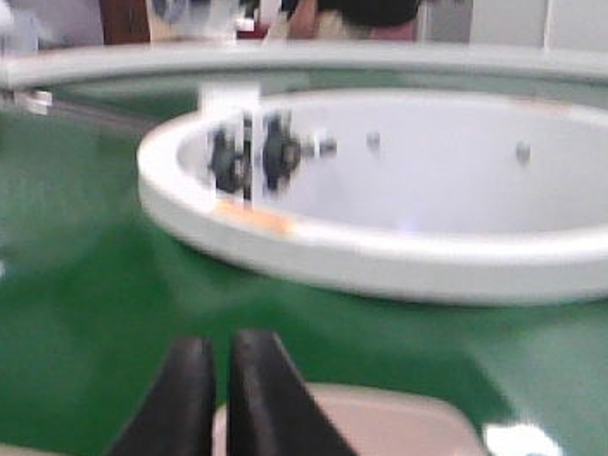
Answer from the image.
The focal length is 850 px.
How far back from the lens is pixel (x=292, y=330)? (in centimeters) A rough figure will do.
That's 59 cm.

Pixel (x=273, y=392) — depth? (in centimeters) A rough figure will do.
11 cm, roughly.

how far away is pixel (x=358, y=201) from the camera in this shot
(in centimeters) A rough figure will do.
I'd estimate 120 cm.

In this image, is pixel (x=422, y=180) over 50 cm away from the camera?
yes

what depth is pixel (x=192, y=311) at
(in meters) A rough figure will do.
Close to 0.61 m.

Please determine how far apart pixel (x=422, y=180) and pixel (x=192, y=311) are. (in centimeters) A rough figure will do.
About 65 cm, straight-line.

